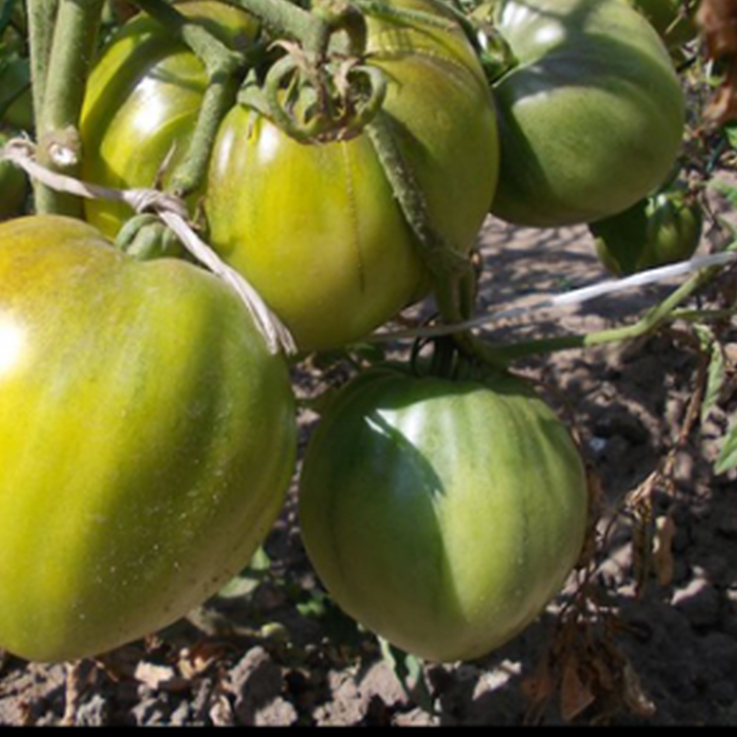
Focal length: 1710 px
Input: What's the 3D distance the green tomato at (80,435) to the point at (542,537)? Tell me briefly.
Output: Somewhere around 14.1 cm.
Input: Find the distance between the green tomato at (80,435) and the camera. Tell me briefly.
Output: The green tomato at (80,435) sits about 36.5 cm away.
Input: Could you figure out which of the point at (512,430) and the point at (1,346) is farther away? Tell me briefly.
Output: The point at (512,430), by depth.
Input: I need to know if the point at (542,537) is closer than 20 cm to the camera. (Y/N)
Output: N.
Input: I want to know how far the point at (435,196) is from the camera. Tell me briefly.
Output: That's 40.9 cm.
Input: Calculate the distance from the point at (512,430) to the point at (435,196). Tell me briefly.
Output: Roughly 7.3 cm in a straight line.
